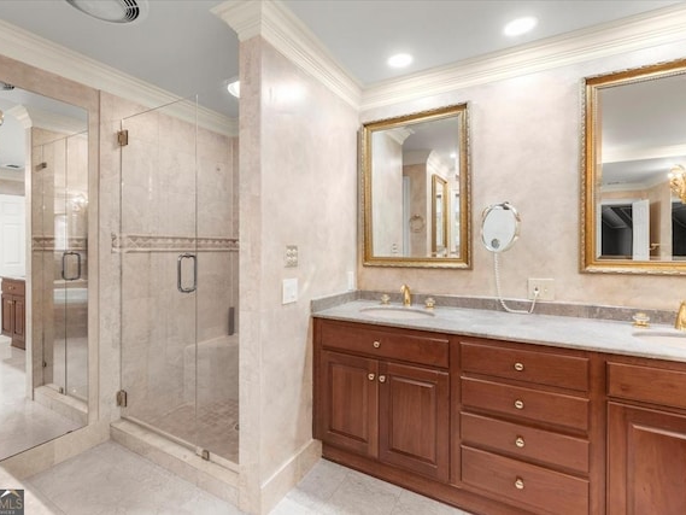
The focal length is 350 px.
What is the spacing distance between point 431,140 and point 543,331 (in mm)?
1393

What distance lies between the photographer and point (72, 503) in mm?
1742

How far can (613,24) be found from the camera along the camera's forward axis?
1.88 metres

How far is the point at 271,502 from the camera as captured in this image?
1.78 m

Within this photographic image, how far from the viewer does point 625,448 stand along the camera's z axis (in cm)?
143

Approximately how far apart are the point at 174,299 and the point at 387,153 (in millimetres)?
2001

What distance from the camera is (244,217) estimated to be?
1757 millimetres

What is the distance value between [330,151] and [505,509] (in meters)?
2.15

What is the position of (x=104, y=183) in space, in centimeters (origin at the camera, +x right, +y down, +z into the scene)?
(-160, -49, 232)

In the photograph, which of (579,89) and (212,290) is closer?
(579,89)

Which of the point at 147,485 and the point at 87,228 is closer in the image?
the point at 147,485

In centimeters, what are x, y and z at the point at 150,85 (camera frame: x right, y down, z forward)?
(-141, -126, 254)

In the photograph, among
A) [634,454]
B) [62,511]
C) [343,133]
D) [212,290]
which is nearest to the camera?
[634,454]

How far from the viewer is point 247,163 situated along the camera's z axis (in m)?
1.73

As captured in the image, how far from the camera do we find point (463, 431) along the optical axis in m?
1.73

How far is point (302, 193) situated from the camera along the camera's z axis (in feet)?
6.61

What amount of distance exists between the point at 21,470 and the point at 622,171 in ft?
12.0

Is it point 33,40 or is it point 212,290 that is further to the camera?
point 212,290

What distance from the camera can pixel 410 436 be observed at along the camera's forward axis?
1.86 metres

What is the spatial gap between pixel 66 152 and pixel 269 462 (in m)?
2.20

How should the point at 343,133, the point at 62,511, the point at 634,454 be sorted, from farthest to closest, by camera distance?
the point at 343,133
the point at 62,511
the point at 634,454

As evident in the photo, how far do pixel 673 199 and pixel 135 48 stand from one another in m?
3.06

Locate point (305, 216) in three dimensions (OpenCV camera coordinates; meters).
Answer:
(-0.22, -0.24, 2.05)
